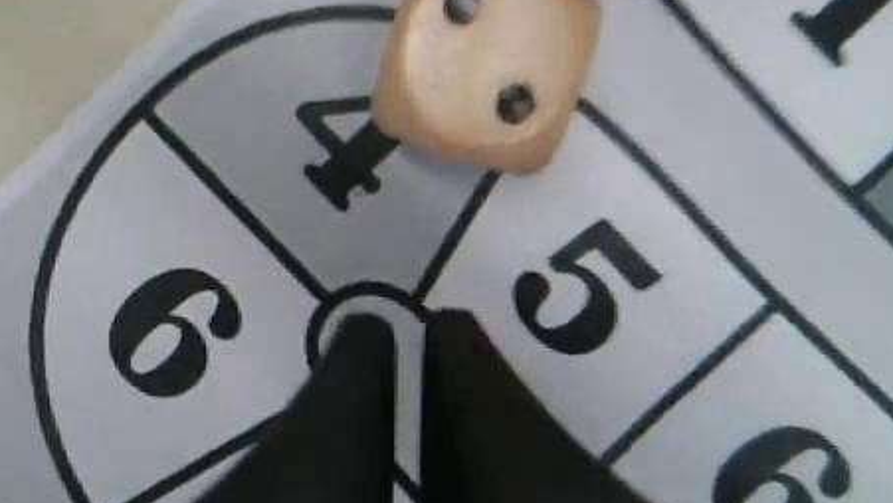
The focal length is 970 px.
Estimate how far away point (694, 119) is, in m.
0.167
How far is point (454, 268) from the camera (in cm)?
17.1
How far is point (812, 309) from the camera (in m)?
0.168
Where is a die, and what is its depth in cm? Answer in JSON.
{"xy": [494, 36], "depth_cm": 14.0}
